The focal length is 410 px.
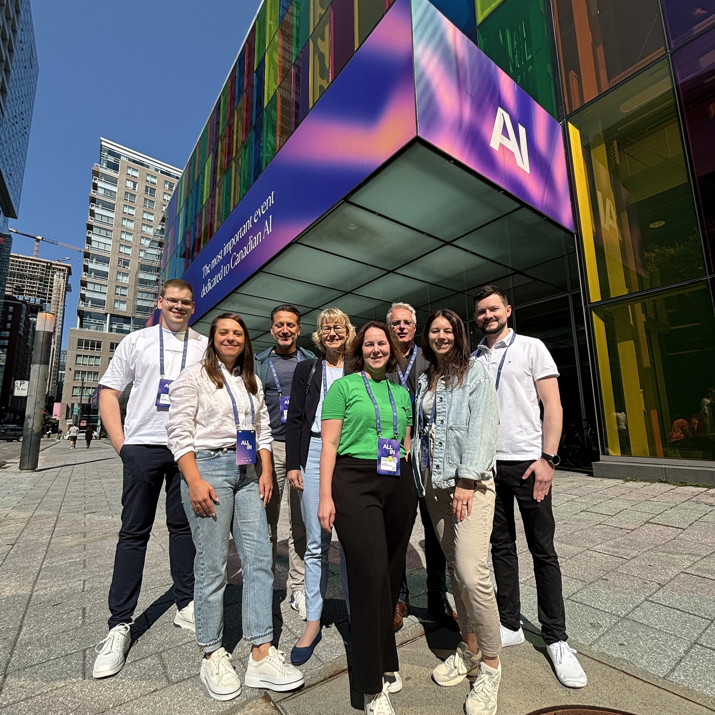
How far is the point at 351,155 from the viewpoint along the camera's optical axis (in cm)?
693

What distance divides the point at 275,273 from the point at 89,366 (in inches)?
2698

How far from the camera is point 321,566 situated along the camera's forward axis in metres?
2.43

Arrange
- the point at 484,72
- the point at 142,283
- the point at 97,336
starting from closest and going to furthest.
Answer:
1. the point at 484,72
2. the point at 142,283
3. the point at 97,336

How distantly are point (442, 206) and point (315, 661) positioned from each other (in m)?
6.61

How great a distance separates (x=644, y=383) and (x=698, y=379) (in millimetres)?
790

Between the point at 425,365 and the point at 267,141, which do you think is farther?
the point at 267,141

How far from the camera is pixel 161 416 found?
247 cm

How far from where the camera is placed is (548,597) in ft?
6.96

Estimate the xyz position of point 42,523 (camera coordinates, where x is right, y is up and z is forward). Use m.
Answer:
(-4.35, -2.29, 5.62)

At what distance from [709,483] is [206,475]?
285 inches

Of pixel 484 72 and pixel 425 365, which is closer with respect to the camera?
pixel 425 365

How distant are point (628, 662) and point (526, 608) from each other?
717 millimetres

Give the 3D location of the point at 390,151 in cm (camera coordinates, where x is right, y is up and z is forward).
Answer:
(48, 298, 592)

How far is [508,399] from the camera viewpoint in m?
2.30

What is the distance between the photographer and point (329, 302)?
446 inches

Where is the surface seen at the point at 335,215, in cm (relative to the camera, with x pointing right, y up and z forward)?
(-39, 256, 738)

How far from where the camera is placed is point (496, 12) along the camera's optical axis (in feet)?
30.0

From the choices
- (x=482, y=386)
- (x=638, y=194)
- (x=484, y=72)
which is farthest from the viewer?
(x=638, y=194)

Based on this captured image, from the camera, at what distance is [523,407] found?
7.43 ft

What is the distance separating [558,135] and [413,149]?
4534 millimetres

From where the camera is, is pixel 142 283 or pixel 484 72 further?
pixel 142 283

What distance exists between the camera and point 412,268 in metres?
9.27
